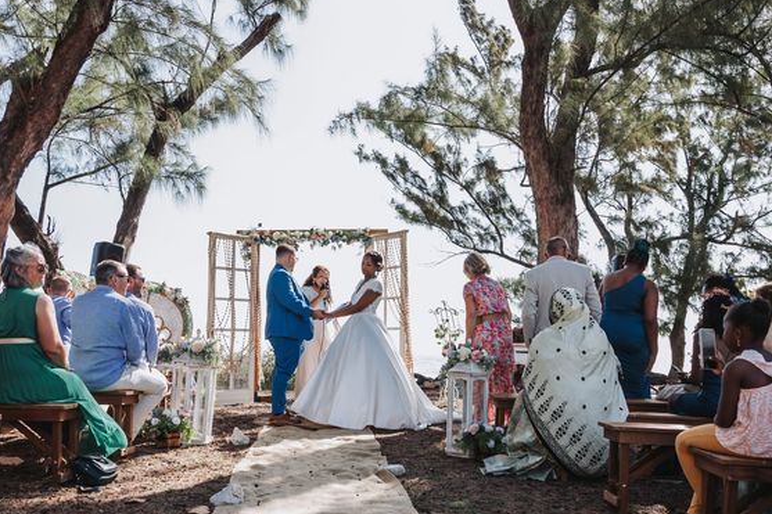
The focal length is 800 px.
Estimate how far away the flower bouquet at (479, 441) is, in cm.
539.1
